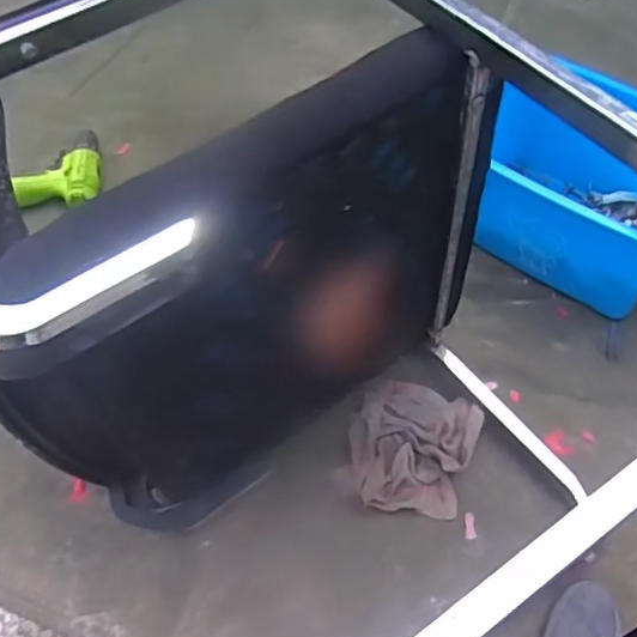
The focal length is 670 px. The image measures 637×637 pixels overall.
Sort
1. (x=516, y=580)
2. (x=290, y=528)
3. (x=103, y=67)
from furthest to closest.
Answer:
(x=103, y=67)
(x=290, y=528)
(x=516, y=580)

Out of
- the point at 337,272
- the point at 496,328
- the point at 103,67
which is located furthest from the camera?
the point at 103,67

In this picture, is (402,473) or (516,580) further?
(402,473)

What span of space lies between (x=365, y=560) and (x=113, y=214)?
1.767ft

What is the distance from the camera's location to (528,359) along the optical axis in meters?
1.00

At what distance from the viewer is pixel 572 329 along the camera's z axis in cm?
101.7

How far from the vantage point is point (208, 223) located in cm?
52.7

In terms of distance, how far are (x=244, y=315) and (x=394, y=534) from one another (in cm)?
38.8

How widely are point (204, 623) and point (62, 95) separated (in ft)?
3.26

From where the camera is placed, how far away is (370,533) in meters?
0.85

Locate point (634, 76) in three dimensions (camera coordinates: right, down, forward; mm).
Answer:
(650, -499, 1355)

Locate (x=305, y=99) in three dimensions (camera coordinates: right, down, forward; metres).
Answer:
(-0.008, -0.163, 0.519)

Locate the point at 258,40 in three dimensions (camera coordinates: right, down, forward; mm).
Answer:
(-124, -594, 1497)

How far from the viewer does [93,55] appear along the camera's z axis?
1.35 meters

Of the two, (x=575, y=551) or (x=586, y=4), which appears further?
(x=586, y=4)

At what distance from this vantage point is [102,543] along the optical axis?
34.36 inches

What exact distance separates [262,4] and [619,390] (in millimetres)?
1083

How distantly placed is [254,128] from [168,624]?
2.023 feet

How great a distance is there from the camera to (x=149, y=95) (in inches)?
56.53

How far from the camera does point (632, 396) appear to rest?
0.93 meters

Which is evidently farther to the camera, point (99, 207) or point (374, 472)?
point (374, 472)

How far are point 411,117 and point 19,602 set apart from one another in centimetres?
73.5

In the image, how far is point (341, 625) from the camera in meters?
0.79
